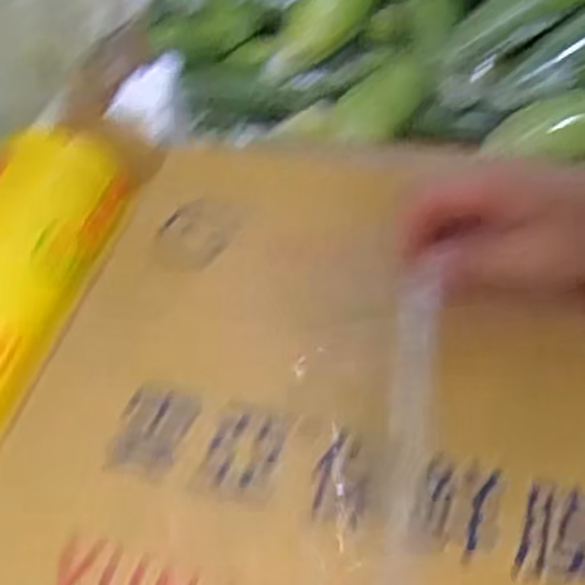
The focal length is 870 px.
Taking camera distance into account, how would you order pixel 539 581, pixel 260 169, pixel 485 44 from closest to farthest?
pixel 539 581 < pixel 260 169 < pixel 485 44

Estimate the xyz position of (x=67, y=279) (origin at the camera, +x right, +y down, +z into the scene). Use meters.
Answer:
(-0.131, -0.008, 0.508)

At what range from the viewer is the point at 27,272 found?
50.2cm

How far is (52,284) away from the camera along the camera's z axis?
504 mm

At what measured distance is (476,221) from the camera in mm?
402

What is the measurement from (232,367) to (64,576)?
0.118m

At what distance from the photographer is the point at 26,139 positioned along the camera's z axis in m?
0.529

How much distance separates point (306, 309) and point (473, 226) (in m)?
0.097

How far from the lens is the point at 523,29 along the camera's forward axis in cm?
77.0

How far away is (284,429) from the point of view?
1.343 feet

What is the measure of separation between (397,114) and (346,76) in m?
0.121

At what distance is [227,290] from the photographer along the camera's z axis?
0.463 meters

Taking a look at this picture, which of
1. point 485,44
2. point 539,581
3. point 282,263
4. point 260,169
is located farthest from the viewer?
point 485,44

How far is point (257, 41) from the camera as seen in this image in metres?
0.948

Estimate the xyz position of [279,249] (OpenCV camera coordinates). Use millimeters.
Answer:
(-7, -24, 480)

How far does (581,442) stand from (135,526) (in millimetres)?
197

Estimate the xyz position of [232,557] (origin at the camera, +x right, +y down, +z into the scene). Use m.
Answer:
(-0.025, 0.109, 0.375)

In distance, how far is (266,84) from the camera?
0.869 metres

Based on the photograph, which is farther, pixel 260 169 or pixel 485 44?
pixel 485 44

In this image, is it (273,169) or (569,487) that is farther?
(273,169)

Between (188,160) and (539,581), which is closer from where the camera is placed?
(539,581)

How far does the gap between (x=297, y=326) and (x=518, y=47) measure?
0.468 metres

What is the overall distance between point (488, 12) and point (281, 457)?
541 mm
